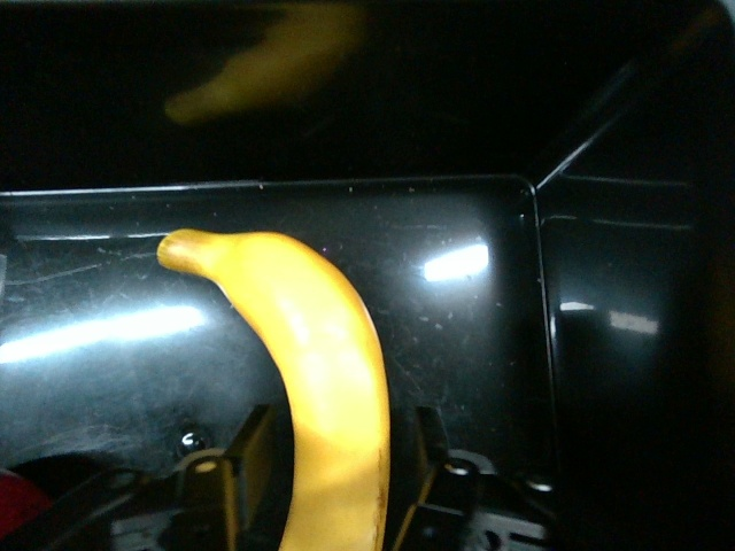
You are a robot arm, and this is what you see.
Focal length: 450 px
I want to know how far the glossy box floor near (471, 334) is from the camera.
19 centimetres
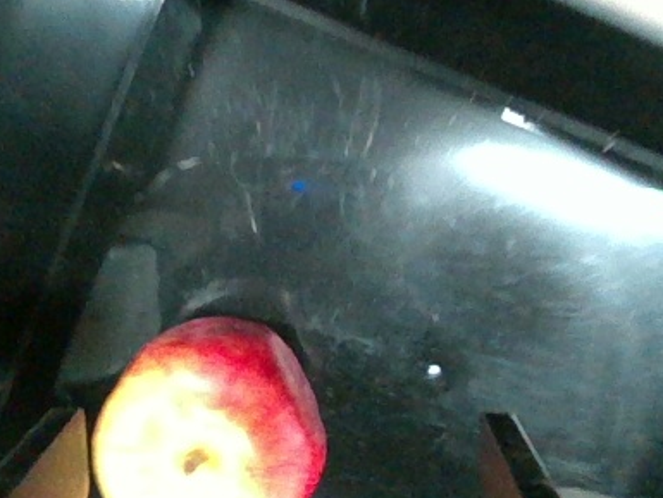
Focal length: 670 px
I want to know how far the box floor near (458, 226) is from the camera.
25 centimetres
